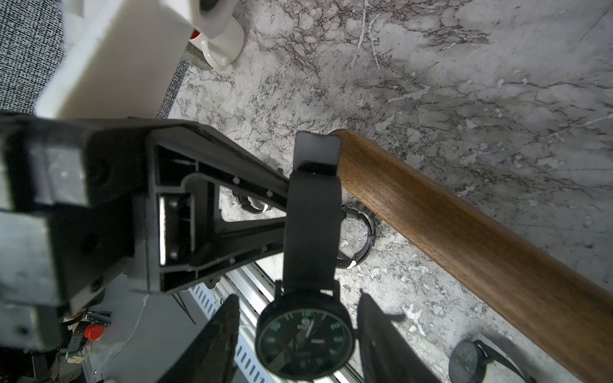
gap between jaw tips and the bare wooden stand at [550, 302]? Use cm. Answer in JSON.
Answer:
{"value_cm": 16.8}
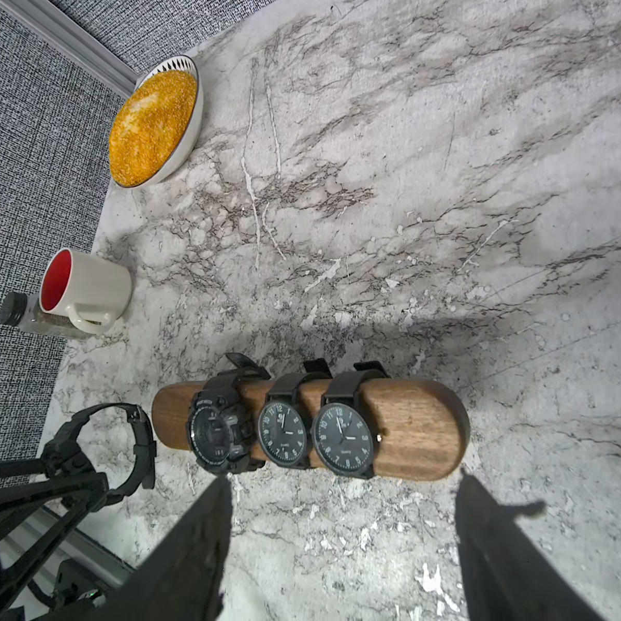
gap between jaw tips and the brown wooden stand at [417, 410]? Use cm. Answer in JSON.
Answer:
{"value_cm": 10.2}
